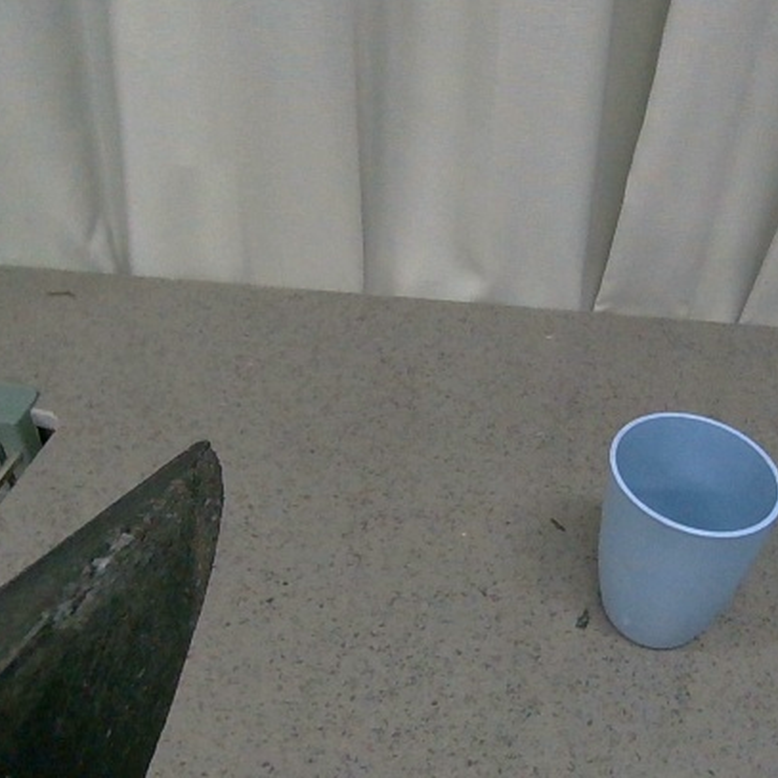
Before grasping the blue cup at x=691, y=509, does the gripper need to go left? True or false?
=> False.
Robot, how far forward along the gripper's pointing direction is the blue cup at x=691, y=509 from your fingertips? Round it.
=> Approx. 9 in.
